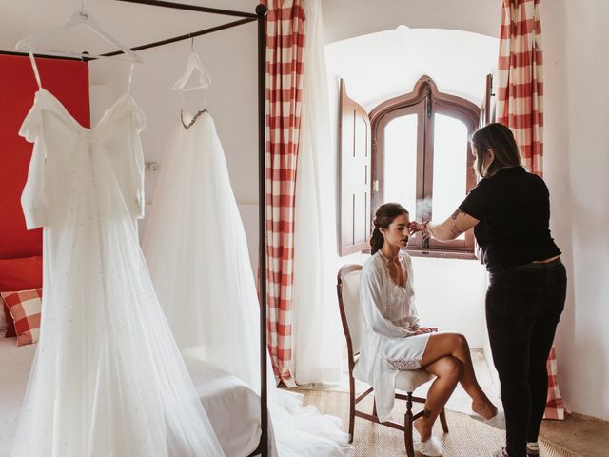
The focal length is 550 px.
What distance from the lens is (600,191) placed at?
280cm

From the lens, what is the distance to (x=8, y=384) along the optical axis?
220 centimetres

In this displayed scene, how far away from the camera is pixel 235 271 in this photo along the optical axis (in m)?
2.60

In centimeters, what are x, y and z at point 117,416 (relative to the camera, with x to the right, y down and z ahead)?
(-57, 57, 166)

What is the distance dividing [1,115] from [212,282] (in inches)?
74.1

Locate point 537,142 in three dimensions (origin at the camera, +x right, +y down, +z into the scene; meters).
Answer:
(1.29, -0.48, 3.05)

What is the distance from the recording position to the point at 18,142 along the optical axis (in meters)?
3.41

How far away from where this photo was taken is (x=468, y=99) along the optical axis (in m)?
4.75

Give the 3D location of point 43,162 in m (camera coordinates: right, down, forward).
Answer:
(-0.88, -0.22, 1.86)

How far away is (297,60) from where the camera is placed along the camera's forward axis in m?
3.52

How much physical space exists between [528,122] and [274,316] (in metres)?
1.95

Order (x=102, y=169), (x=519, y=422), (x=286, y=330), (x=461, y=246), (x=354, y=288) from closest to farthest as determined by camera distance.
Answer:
(x=102, y=169)
(x=519, y=422)
(x=354, y=288)
(x=286, y=330)
(x=461, y=246)

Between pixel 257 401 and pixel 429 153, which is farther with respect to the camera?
pixel 429 153

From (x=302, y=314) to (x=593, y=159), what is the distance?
2.00m

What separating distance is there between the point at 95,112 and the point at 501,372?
3.03 m

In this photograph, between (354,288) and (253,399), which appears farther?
(354,288)

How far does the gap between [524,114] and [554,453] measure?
1.78 m

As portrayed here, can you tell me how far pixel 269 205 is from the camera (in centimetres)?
363

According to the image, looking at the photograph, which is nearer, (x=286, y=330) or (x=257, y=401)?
(x=257, y=401)

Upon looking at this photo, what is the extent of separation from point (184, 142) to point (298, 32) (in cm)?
129

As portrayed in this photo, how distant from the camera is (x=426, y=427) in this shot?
2.65m

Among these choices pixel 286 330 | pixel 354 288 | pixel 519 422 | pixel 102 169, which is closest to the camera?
pixel 102 169

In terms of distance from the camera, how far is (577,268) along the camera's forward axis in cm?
302
